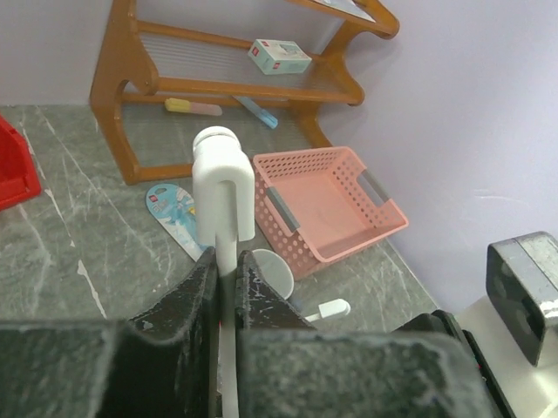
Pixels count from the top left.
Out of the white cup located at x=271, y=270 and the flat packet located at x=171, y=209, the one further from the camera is the flat packet.
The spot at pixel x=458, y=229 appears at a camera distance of 78.3 centimeters.
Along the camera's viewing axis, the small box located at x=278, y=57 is 64.2 centimeters out.
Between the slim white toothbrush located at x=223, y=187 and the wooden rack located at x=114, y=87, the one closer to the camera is the slim white toothbrush.
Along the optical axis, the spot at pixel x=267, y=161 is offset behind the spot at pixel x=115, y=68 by 12.8 centimeters.
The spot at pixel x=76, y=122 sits 55.9 centimeters from the camera.
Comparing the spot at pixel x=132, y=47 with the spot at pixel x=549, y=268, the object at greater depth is the spot at pixel x=132, y=47.
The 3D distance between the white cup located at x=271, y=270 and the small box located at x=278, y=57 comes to 37.6 centimeters.
